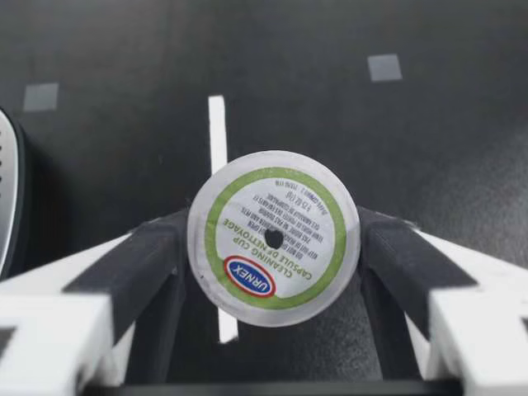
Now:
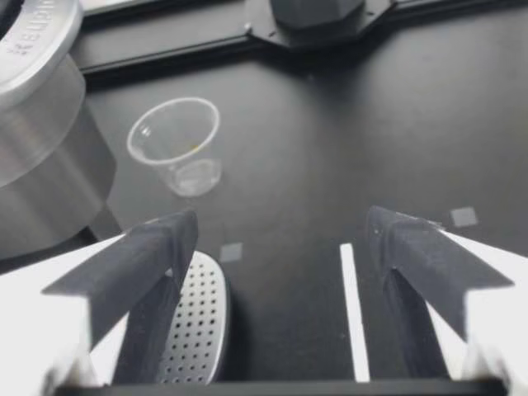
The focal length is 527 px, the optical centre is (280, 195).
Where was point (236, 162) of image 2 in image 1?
out of view
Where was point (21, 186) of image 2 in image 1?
out of view
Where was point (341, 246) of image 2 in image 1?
[210, 98]
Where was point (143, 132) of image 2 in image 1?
out of view
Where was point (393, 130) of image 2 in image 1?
out of view
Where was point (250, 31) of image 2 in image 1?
out of view
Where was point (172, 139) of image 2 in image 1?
out of view
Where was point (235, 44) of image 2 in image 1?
out of view
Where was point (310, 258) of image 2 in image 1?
[162, 114]
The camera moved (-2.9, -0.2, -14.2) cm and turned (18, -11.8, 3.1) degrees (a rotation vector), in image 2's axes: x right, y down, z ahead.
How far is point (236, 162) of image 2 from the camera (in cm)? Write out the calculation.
In image 1: out of view, so can't triangulate
Depth by eye: about 54.2 cm
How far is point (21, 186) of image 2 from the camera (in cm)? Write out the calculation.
In image 1: out of view, so can't triangulate
Depth by eye: about 23.2 cm
